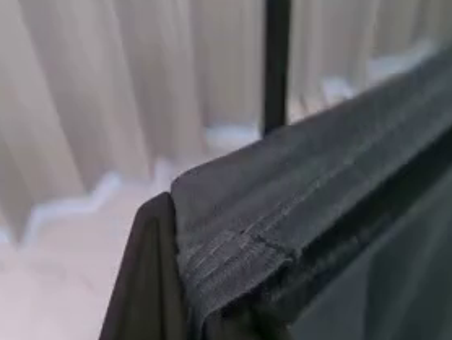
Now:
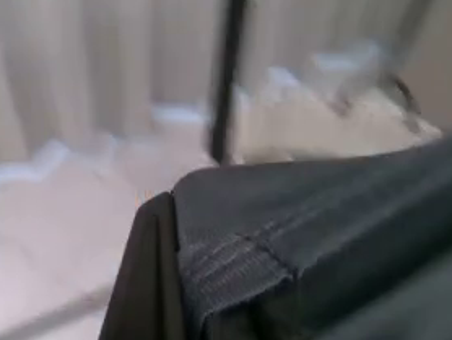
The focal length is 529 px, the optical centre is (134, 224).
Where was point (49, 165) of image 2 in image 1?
[103, 196]
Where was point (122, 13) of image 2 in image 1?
[164, 38]
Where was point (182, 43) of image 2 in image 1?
[228, 61]
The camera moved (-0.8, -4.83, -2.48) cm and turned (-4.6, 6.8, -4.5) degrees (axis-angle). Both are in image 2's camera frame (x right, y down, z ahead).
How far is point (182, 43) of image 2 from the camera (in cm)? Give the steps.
Same point in image 1: (228, 61)
Lens distortion: small
Without the rotation = (228, 61) rotated by (4.6, -6.8, 4.5) degrees = (180, 22)
Disparity in y = 22 - 43 = -21 px
Pixels from centre = 22 - 224 = -202 px
Depth = (focal length * move down - pixels from centre * move ahead) / disparity = (529 * (-4.83) - (-202) * (-2.48)) / (-21) = (-2555.07 - 500.96) / (-21) = -3056.03 / (-21) = 145.5 cm
